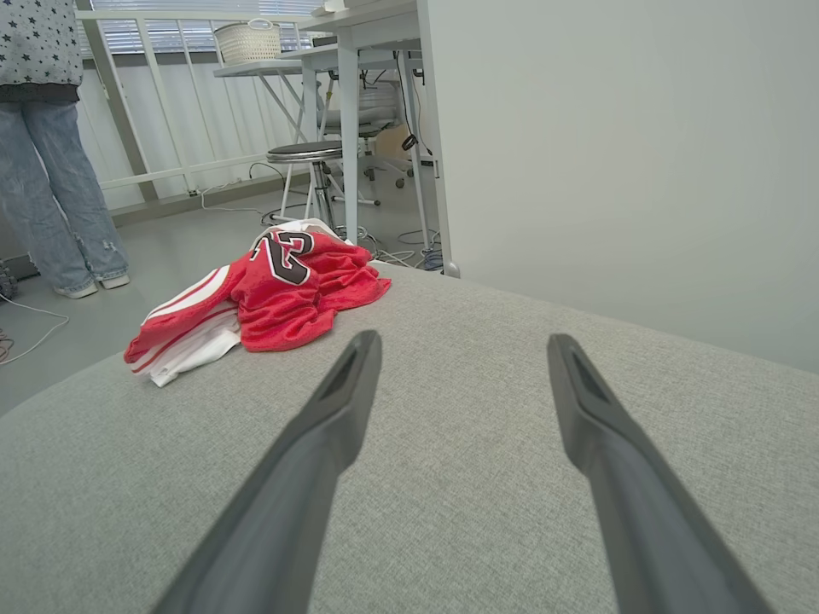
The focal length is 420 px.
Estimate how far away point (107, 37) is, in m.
2.248
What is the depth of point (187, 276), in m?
1.786
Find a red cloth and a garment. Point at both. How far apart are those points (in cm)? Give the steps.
Red cloth: at (304, 278), depth ≈ 44.6 cm
Garment: at (8, 129), depth ≈ 138.5 cm
Difference across the image ≈ 152.5 cm
Depth difference = 138.5 − 44.6 = 93.9 cm
Distance = √(difference across the image² + depth difference²) = √(152.5² + 93.9²) = 179.1 cm
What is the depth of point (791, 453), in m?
0.255
